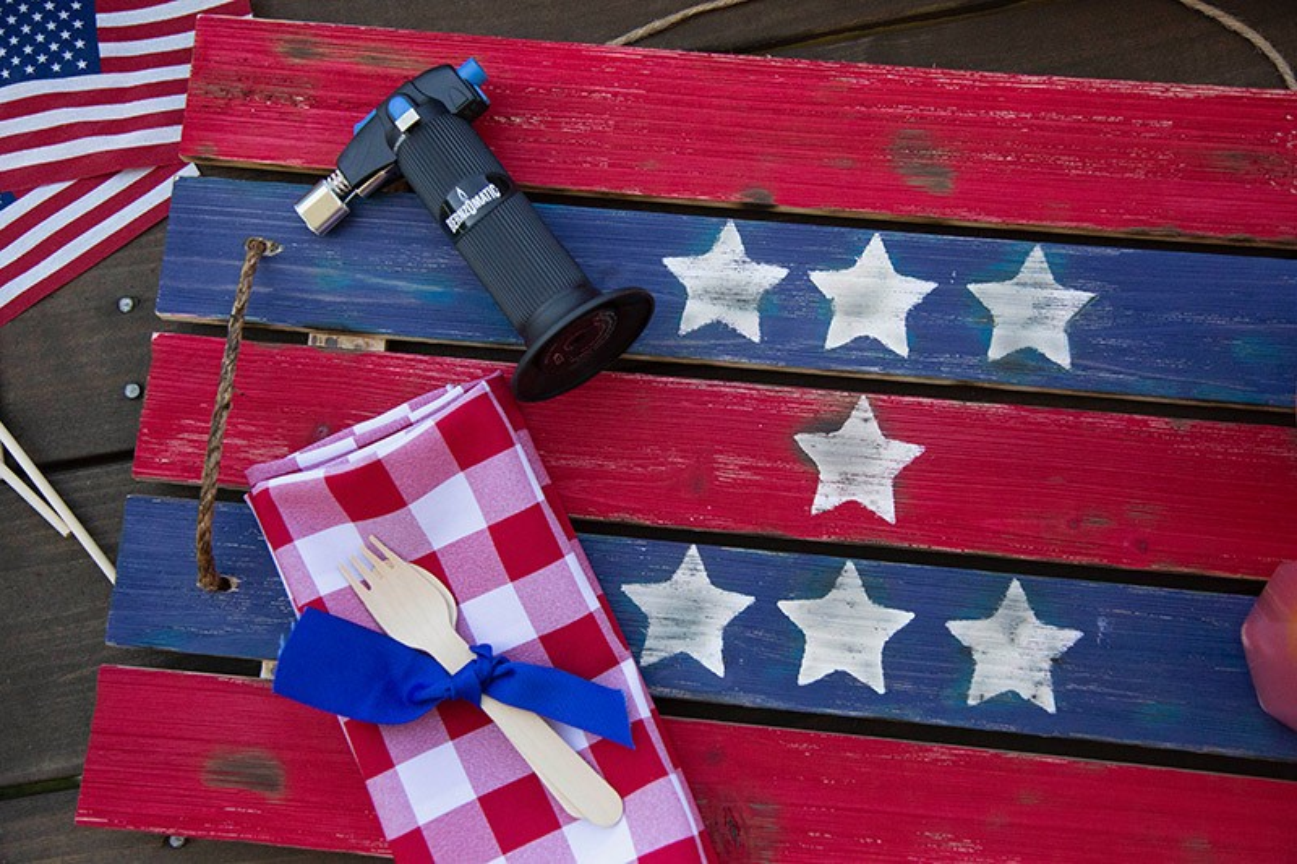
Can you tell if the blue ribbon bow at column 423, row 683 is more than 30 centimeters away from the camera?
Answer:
yes
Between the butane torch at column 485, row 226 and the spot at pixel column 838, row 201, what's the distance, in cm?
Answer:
about 16.2 centimeters
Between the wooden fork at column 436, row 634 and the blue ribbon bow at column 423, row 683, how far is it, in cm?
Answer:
about 2.1 centimeters
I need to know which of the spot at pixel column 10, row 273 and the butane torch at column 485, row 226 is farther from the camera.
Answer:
the spot at pixel column 10, row 273
